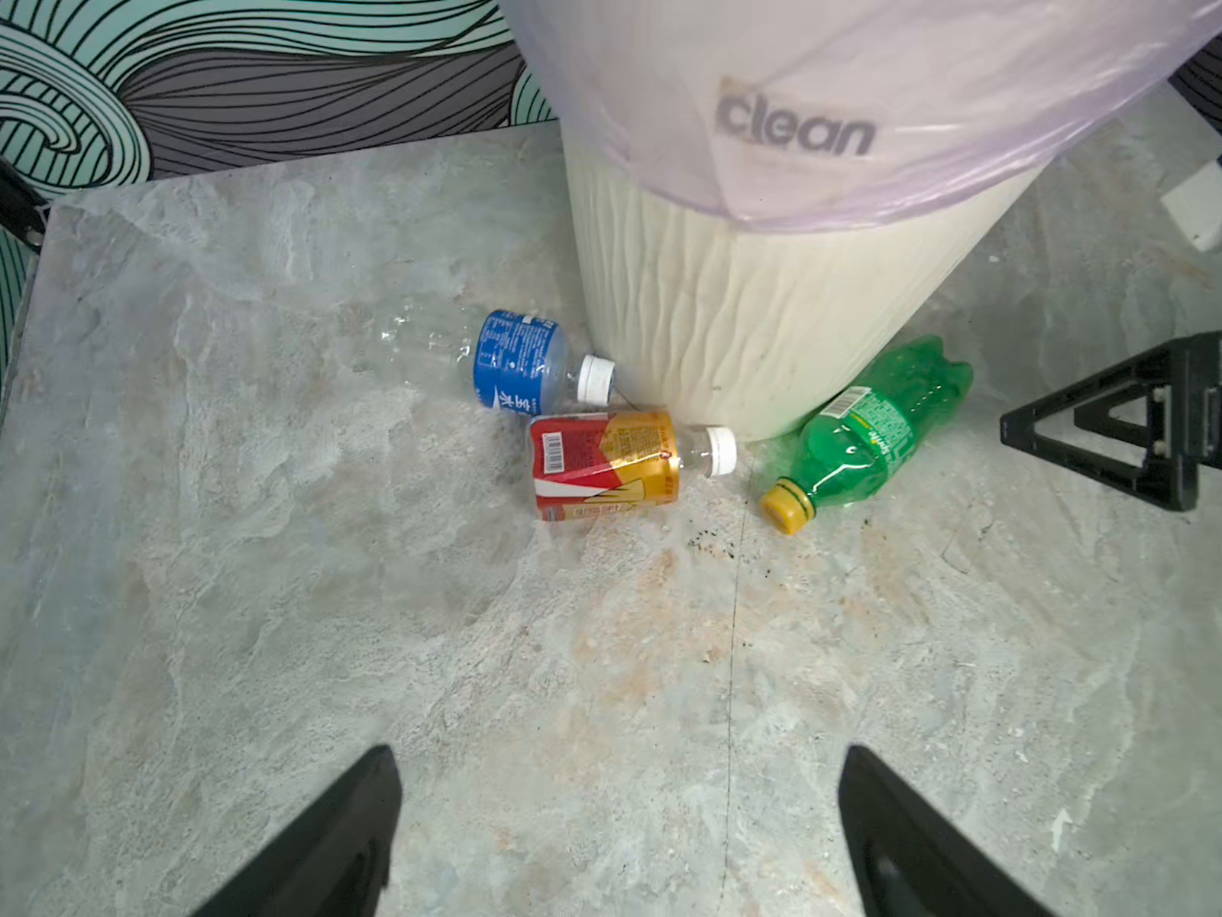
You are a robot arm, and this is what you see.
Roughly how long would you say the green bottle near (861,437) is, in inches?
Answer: 6.1 inches
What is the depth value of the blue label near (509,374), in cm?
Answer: 33.2 centimeters
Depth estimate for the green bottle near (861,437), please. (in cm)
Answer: 31.9 centimeters
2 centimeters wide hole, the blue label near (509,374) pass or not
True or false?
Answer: false
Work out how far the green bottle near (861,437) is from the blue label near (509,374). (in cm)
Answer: 22.4 centimeters
